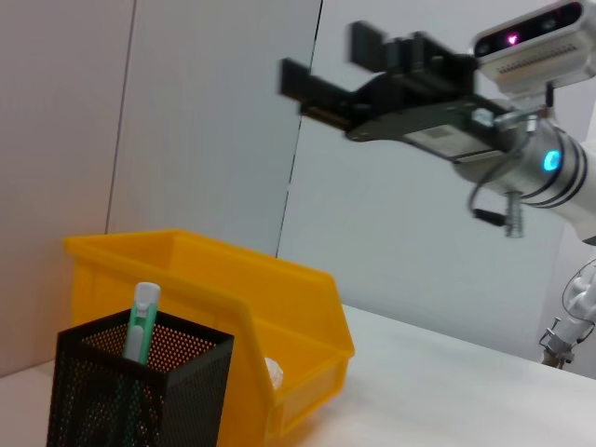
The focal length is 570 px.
(1) what depth is the pen holder seen at (140, 391) at
Measure in cm. Format: JSON
Solution: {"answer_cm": 28.6}
(2) Say the depth of the spot at (228, 399). Measure in cm. Format: JSON
Solution: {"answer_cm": 39.7}
(3) For this image, is the spot at (35, 258) less than 28 cm away from the camera? Format: JSON
Solution: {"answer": false}
(4) Please tell me the depth of the stick seen at (142, 321) as seen from the camera. Measure in cm. Format: JSON
Solution: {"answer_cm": 35.0}
(5) For this photo, is the spot at (40, 333) or the spot at (466, 304) closer to the camera? Format: JSON
Solution: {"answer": "spot at (40, 333)"}
(6) Need to know if the spot at (265, 219) is further from the camera than the spot at (73, 191). Format: JSON
Solution: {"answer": true}
(7) 100 cm — is the spot at (76, 307) closer than that to the camera? Format: JSON
Solution: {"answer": true}
(8) Between the stick seen at (142, 321) and the spot at (73, 191), how far is it (cm)? Format: JSON
Solution: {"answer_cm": 19.0}
